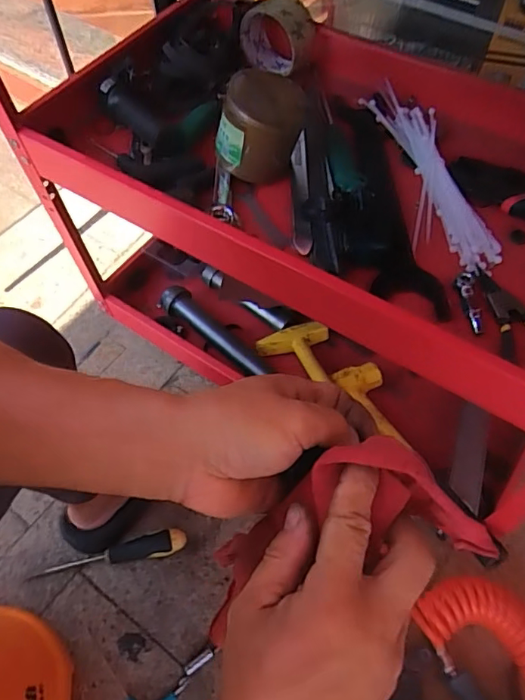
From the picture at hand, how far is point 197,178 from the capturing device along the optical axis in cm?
56.3

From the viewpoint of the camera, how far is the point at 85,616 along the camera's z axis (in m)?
0.675

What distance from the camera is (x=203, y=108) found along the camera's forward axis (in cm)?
61.7

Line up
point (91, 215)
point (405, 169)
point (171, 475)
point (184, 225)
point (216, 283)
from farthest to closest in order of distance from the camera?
1. point (91, 215)
2. point (216, 283)
3. point (405, 169)
4. point (184, 225)
5. point (171, 475)

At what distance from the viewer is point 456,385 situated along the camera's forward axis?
43.2cm

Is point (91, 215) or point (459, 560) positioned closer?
point (459, 560)

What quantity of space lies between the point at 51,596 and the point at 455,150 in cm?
74.9

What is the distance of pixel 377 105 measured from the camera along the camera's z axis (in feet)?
2.051

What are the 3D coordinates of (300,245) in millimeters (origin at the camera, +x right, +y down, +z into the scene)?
(38, -104, 522)

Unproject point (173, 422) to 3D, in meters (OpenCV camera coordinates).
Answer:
(-0.045, 0.037, 0.266)

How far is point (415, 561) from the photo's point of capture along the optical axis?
253 mm

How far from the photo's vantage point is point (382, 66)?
0.651m

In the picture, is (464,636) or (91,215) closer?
(464,636)

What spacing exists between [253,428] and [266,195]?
0.397 meters

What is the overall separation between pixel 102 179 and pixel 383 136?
32.2 cm

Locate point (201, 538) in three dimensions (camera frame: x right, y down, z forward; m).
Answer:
(-0.086, 0.266, 0.734)

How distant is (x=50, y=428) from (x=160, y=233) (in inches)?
12.03

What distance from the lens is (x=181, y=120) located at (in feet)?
2.012

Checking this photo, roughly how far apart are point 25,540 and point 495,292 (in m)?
0.679

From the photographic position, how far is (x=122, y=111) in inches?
23.61

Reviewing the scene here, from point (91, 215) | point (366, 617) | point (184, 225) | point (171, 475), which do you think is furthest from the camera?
point (91, 215)

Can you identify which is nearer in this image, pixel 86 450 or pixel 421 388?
pixel 86 450

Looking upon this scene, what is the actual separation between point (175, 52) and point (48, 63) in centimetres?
72.0
